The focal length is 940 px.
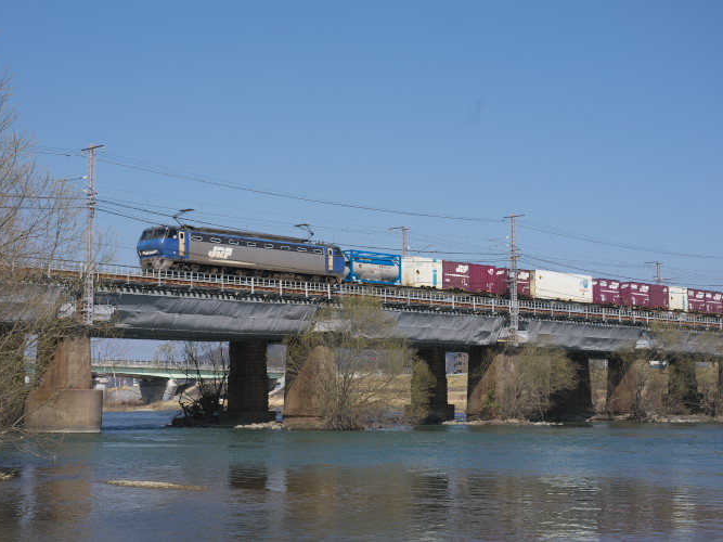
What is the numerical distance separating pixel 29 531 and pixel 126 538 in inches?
104

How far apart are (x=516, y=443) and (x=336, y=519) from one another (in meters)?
35.7

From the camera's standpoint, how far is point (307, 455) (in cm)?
4918

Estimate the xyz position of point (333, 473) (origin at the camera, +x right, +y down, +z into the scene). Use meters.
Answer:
(-1.20, 8.59, 40.02)

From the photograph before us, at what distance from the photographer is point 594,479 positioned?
38.6m

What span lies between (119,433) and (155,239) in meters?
15.2

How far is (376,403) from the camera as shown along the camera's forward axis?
7103 centimetres

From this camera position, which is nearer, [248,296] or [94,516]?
[94,516]

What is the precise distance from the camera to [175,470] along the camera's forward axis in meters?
40.3

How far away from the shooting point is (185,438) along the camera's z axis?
64999 millimetres

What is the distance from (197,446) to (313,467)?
16.3 m

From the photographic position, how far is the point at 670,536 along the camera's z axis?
24.3m

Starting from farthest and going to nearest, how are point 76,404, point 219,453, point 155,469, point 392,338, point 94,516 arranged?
point 392,338
point 76,404
point 219,453
point 155,469
point 94,516

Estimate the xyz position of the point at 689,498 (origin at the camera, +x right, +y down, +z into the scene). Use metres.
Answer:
(11.27, 7.79, 32.50)

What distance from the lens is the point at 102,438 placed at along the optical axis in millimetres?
60519

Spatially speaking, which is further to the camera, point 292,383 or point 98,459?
point 292,383

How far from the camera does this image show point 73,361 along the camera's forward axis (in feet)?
200

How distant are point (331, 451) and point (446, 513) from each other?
2425 cm

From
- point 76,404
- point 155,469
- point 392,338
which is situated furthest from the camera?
point 392,338

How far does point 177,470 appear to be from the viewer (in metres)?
40.3

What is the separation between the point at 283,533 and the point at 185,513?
4.36 meters

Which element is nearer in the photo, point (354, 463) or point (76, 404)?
point (354, 463)

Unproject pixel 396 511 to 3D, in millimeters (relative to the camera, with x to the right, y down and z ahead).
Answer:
(1051, 7282, 28583)
